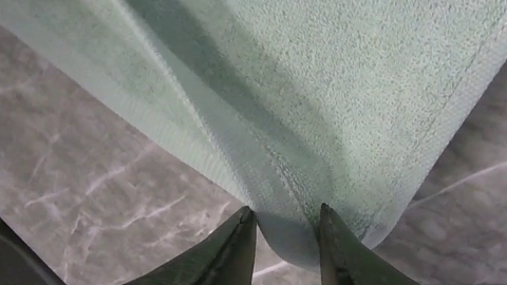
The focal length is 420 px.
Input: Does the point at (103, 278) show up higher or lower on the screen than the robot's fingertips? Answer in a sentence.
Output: The point at (103, 278) is lower in the photo.
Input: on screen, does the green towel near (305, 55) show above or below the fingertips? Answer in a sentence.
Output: In the image, the green towel near (305, 55) is above the fingertips.
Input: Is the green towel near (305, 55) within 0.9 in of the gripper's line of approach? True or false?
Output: false
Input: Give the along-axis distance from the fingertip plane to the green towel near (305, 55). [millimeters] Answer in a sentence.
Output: The forward offset of the green towel near (305, 55) from the gripper's fingertips along the gripper's axis is 51 mm.
